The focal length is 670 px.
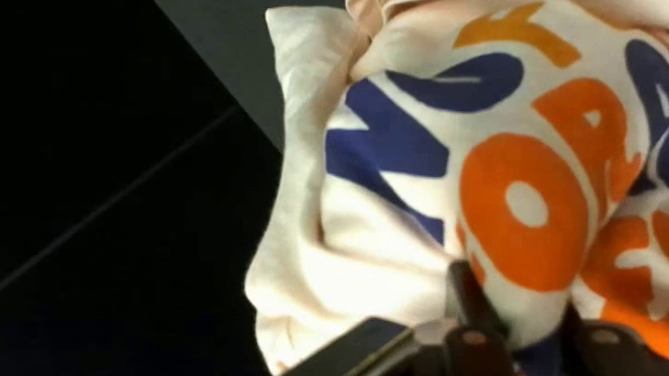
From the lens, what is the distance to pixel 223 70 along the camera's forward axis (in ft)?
7.26

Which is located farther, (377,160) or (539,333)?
(377,160)

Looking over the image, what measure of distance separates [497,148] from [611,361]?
0.06 m

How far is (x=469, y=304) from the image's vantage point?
14.1 centimetres

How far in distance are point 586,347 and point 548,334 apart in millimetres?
21

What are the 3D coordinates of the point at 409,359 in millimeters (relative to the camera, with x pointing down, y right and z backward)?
(32, 14, -123)

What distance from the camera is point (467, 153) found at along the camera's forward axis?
0.16m

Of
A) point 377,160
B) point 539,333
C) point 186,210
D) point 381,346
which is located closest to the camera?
point 381,346

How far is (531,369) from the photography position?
141 millimetres

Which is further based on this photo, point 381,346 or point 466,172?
point 466,172

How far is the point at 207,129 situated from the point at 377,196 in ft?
6.68

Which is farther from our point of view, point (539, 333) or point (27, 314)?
point (27, 314)

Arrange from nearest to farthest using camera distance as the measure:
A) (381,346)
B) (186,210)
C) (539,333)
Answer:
(381,346)
(539,333)
(186,210)

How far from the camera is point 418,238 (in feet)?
0.55

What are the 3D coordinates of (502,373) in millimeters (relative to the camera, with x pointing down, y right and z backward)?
(31, 28, -110)

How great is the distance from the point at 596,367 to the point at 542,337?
0.03 meters

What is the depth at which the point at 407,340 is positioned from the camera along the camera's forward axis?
0.415 feet

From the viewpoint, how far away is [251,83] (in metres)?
2.19

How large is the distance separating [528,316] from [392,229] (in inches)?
1.64

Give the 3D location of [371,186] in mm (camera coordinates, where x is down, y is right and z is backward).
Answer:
(0, 10, -174)

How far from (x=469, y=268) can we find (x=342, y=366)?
5.0 centimetres

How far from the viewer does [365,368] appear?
0.12 meters

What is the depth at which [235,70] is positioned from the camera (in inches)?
86.05
